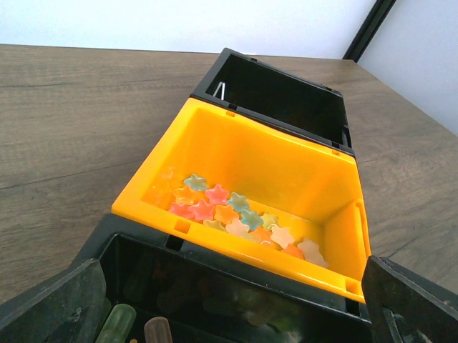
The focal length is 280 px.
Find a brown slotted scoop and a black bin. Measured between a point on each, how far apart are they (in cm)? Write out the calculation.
Brown slotted scoop: at (158, 332), depth ≈ 16.2 cm
Black bin: at (301, 107), depth ≈ 32.3 cm
Difference in the image plane ≈ 20.9 cm
Depth difference = 32.3 - 16.2 = 16.1 cm
Distance = √(difference in the image plane² + depth difference²) = √(20.9² + 16.1²) = 26.4 cm
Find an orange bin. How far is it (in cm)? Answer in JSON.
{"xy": [296, 179], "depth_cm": 23.6}
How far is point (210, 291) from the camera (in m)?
0.14
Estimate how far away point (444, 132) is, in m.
0.54
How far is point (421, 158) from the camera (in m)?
0.43
